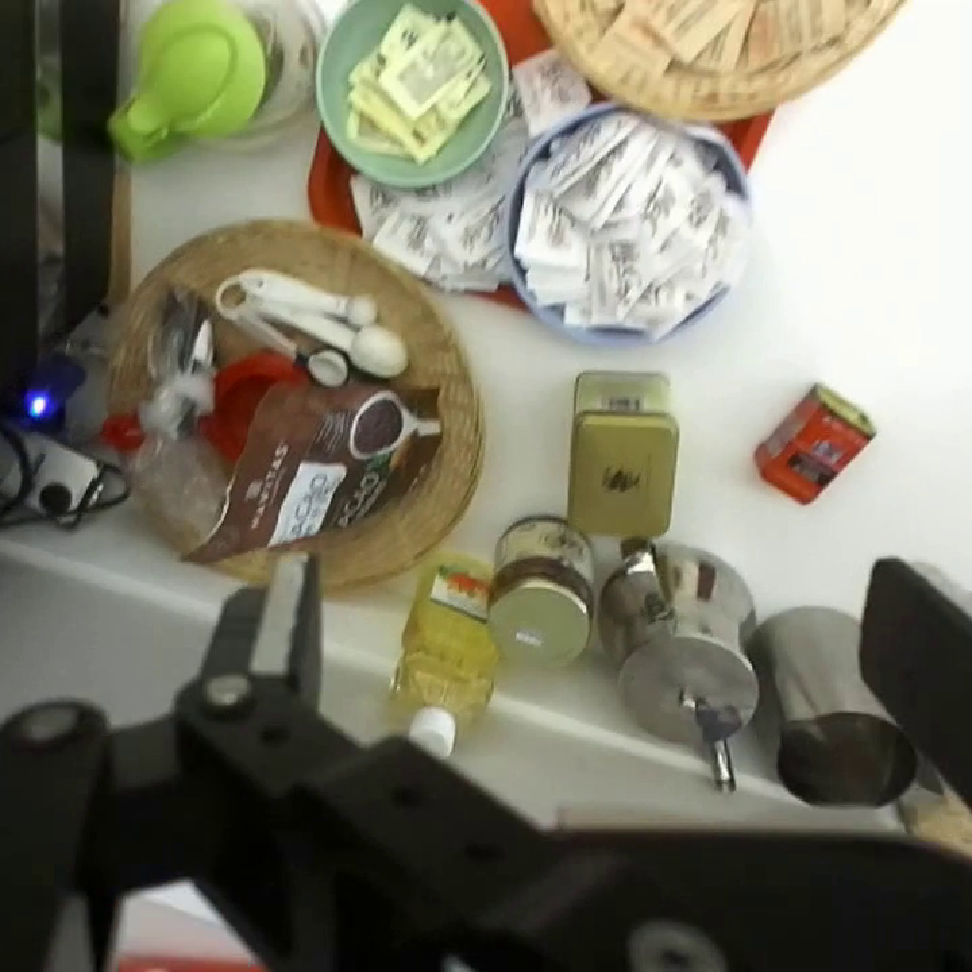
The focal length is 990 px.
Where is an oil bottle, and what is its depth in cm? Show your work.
Position in the image: (447, 650)
Endpoints: (402, 645), (496, 665)
Size in pixels = √((496 - 402)² + (665 - 645)²) = 96 px
Real size ≈ 7.3 cm
Distance = focal length × real size / size in pixels = 990 × 7.3 / 96 = 75.3 cm
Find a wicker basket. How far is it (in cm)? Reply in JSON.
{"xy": [292, 243], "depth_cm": 69.3}
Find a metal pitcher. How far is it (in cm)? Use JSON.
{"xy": [825, 702], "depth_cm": 69.8}
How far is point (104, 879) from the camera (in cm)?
10.3
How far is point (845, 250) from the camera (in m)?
0.672
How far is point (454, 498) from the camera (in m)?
0.753
